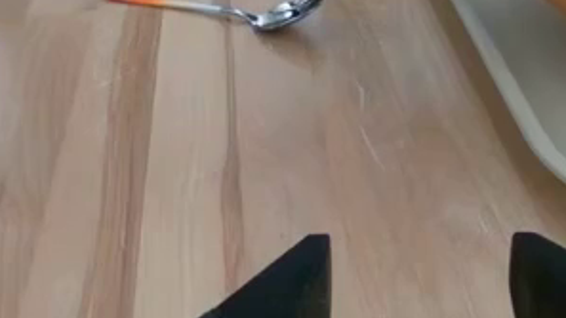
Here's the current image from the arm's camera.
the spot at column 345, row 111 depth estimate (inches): 13.1
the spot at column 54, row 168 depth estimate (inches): 12.5
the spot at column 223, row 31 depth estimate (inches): 15.7
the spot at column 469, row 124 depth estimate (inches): 12.5
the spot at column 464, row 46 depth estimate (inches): 14.5
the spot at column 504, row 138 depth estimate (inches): 12.1
